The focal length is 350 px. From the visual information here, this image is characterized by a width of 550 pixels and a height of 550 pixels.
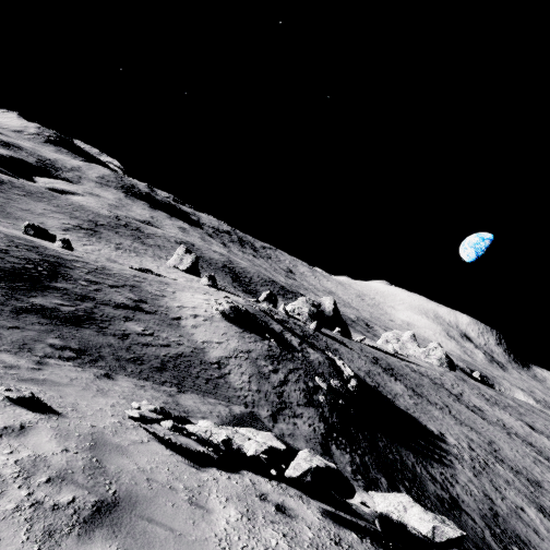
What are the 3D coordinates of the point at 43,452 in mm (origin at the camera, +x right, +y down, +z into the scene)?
(-3062, 2344, 4417)

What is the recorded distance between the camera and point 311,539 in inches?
193

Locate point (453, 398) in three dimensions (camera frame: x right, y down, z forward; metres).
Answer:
(26.56, 18.70, 54.38)

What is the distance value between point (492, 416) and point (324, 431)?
50205 mm

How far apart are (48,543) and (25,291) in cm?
1302

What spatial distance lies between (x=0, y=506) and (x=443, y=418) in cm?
4328

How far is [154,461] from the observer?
5.72 meters

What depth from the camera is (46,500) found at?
3622 mm

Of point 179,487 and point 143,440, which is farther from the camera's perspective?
point 143,440

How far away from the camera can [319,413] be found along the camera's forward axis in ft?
66.6

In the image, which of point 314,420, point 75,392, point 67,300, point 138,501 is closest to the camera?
point 138,501

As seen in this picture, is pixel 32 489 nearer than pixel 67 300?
Yes

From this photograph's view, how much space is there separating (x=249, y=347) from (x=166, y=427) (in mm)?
16687

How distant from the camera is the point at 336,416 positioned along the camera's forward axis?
21369mm

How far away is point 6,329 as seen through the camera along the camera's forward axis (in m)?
9.54

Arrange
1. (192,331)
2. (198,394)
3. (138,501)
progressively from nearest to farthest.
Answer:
(138,501)
(198,394)
(192,331)

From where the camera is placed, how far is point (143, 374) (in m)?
12.1

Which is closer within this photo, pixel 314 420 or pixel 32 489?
pixel 32 489

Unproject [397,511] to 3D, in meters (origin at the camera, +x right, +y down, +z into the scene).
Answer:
(2.05, 4.00, 6.06)

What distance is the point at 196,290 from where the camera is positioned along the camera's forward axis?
35.2 m

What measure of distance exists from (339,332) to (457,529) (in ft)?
191

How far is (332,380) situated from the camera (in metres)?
24.6

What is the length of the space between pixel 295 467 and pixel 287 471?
0.45ft
